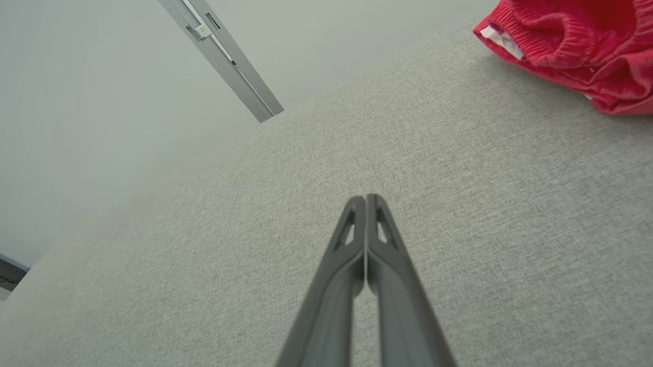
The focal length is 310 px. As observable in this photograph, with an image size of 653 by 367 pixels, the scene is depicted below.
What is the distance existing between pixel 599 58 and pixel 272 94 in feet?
2.253

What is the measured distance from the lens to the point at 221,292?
0.231 meters

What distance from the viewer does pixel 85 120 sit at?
77.3cm

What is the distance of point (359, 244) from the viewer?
8.0 centimetres

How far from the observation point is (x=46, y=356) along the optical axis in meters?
0.304

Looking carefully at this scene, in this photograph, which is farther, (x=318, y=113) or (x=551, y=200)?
(x=318, y=113)

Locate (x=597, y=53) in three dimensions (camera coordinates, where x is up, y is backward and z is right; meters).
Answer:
(0.071, -0.150, 0.147)

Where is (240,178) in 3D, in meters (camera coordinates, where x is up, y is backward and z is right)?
(0.005, -0.337, -0.092)

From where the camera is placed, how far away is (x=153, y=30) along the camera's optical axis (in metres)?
0.656

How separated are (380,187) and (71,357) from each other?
1.022 feet

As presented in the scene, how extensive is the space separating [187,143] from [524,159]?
2.675 ft

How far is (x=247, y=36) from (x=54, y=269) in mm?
538

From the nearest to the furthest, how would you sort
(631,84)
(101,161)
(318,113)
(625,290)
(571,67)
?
(625,290) < (631,84) < (571,67) < (318,113) < (101,161)

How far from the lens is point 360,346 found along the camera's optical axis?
159 mm

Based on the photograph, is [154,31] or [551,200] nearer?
[551,200]

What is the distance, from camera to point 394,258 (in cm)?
7.5

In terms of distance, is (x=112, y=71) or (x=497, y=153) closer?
(x=497, y=153)

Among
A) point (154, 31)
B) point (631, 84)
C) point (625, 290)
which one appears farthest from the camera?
point (154, 31)

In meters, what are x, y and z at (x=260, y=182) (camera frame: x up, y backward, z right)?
(0.001, -0.307, -0.064)

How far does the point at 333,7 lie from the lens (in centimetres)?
64.0

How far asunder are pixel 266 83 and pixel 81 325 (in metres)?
0.580

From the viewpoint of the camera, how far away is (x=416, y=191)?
0.200 m

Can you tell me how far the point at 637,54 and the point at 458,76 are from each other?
0.481 feet
